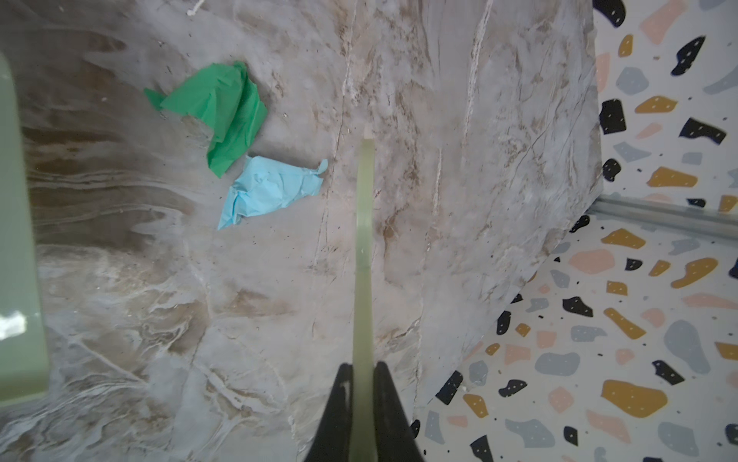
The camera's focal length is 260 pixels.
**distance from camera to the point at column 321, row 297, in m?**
0.256 m

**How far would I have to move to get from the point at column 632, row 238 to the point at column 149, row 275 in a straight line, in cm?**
68.5 cm

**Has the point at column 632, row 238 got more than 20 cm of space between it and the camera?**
yes

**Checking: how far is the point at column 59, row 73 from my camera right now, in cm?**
14.1 cm

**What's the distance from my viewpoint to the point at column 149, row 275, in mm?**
185 mm

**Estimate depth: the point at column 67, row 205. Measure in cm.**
15.6 cm

